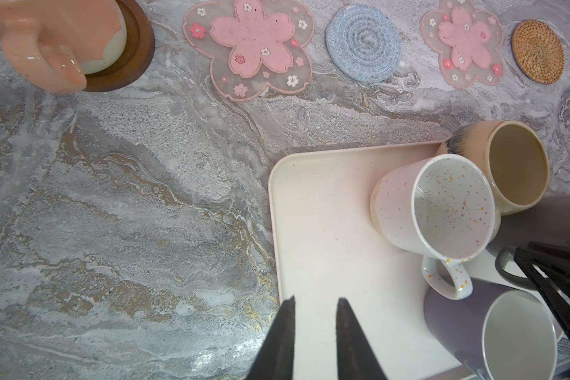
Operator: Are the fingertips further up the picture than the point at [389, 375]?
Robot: Yes.
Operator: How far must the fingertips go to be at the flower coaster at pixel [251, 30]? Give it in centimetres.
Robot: I estimate 30.0 cm.
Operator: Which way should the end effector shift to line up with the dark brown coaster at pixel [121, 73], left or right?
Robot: Should be left.
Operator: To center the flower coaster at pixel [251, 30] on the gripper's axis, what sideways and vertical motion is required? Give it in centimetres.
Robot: You'd move 7.4 cm left and 10.4 cm up.
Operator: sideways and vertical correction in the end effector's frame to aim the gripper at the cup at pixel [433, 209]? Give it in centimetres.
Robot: It's 14.5 cm right and 7.7 cm down.
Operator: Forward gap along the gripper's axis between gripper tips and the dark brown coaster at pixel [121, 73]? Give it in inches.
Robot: 7.9 in.
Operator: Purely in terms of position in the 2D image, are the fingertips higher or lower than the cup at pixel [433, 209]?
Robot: The fingertips are lower in the 2D image.
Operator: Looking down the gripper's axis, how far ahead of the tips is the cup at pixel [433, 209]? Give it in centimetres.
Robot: 17.8 cm in the pointing direction.
